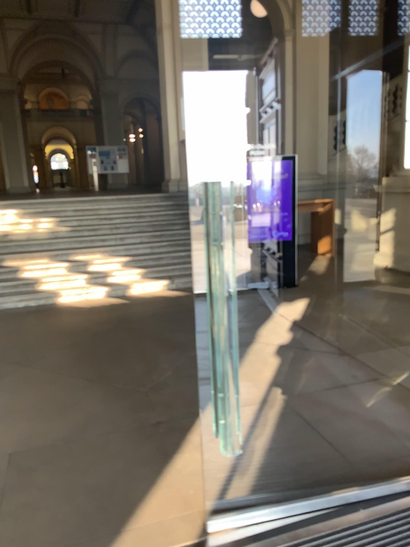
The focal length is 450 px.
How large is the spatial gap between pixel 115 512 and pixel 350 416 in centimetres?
157

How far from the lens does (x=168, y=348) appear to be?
4156 mm

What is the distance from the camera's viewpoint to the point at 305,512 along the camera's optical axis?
80.8 inches

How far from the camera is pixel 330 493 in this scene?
7.14ft

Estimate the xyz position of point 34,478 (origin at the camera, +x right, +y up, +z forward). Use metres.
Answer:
(-0.90, -1.12, 2.37)

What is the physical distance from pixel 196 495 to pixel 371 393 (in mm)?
1572

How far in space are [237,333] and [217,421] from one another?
1753 mm

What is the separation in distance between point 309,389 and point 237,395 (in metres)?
0.54

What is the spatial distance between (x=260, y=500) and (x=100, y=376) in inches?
73.7

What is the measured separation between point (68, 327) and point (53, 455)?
2360mm

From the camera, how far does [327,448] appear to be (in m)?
2.53

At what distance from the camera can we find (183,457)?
2.50 m

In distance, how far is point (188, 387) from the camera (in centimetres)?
337

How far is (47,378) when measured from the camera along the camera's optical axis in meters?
3.61

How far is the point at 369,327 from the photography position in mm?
4551

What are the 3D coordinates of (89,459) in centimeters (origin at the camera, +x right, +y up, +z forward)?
(-65, -108, 252)

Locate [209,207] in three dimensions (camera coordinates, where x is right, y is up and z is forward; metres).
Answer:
(0.02, 0.25, 1.82)

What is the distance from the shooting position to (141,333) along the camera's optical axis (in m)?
4.58
